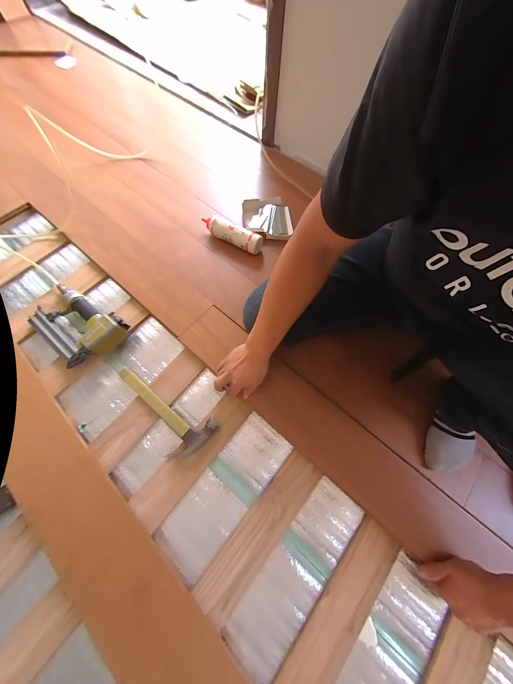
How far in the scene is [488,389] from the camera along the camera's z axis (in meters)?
0.30

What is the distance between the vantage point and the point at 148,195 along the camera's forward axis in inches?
31.81

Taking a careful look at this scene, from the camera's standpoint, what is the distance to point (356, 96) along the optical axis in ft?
3.04

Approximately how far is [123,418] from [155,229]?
0.61m

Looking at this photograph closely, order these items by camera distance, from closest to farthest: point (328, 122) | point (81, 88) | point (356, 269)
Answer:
1. point (356, 269)
2. point (328, 122)
3. point (81, 88)

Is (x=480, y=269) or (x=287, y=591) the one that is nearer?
(x=480, y=269)

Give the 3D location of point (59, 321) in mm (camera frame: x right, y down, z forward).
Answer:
(-584, -62, 656)

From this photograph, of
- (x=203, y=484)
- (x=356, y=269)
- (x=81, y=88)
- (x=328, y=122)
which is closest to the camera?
(x=356, y=269)

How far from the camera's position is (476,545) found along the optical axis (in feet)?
1.43

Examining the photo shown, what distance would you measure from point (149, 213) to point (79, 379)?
0.59 metres

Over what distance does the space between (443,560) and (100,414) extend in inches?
32.06

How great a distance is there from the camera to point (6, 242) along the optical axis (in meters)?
0.73

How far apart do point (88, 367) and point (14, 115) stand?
1.34 meters

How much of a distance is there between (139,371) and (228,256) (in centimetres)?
44.0

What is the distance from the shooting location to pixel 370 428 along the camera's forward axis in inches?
21.03

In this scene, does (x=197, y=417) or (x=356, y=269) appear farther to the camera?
(x=197, y=417)

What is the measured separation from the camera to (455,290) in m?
0.23

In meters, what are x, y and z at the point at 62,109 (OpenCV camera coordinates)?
(-0.909, -1.089, 1.032)

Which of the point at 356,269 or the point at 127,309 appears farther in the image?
the point at 127,309

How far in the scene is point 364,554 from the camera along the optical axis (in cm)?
47.9

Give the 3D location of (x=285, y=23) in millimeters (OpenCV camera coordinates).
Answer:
(86, -945, 654)

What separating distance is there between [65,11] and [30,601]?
289.8 cm

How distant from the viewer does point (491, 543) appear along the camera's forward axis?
17.18 inches
